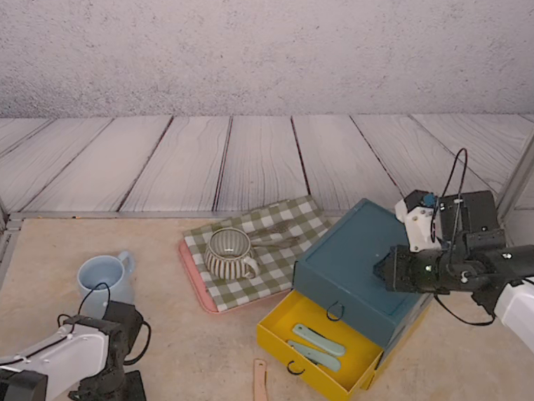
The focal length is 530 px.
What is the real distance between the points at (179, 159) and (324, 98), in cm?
32.8
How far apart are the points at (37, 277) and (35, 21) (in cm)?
50.3
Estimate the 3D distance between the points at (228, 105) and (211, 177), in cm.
18.5
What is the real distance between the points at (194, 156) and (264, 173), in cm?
16.2
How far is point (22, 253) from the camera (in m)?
1.181
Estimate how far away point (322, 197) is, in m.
1.245
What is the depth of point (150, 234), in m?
1.205
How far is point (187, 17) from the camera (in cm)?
93.3
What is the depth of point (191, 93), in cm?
104.0
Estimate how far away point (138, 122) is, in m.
1.095
